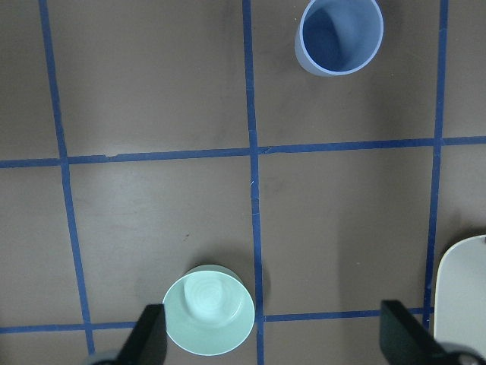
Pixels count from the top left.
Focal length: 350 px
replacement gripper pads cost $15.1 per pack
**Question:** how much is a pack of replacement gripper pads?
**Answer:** a pack of replacement gripper pads costs $15.1.

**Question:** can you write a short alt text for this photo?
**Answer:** a top-down view of a few simple dishes on a grey-brown surface marked with a grid of blue lines.

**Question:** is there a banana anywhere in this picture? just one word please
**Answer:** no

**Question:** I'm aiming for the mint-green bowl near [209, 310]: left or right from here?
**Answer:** left

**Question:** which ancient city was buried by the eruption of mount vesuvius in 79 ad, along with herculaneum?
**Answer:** pompeii was buried by that eruption along with herculaneum.

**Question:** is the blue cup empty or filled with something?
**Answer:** the blue cup looks empty.

